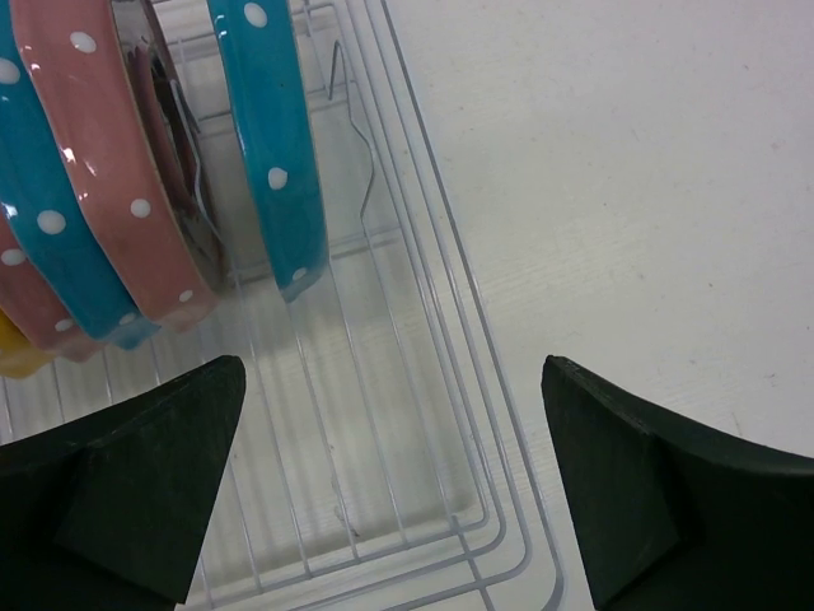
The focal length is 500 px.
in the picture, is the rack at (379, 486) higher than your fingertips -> No.
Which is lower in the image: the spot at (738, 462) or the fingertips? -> In the image, the spot at (738, 462) appears lower than the fingertips.
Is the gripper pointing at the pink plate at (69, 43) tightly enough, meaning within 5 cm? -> no
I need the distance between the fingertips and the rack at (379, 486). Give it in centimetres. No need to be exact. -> The gap between the jaw tips and the rack is about 19 cm.
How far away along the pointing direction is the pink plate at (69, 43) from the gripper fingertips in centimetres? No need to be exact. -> Only counting the approach direction, the pink plate at (69, 43) is forward of the fingertip plane by 8 cm.
